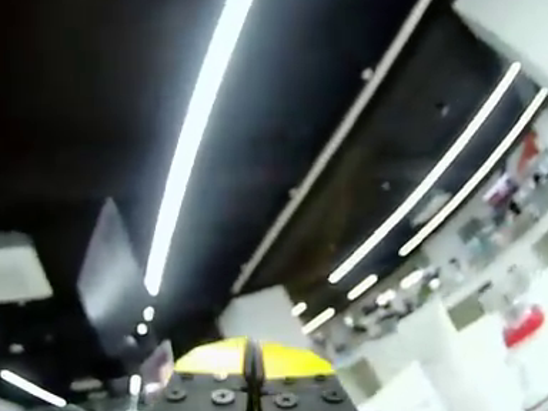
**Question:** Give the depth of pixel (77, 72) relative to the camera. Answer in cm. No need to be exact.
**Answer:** 162 cm

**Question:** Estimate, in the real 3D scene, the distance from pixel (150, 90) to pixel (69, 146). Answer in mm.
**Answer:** 799 mm

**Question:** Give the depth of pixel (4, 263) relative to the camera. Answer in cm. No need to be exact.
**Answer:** 194 cm

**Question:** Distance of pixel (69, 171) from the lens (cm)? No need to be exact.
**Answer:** 211 cm

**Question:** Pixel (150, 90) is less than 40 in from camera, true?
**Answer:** no

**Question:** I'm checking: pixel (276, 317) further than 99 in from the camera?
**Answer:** yes

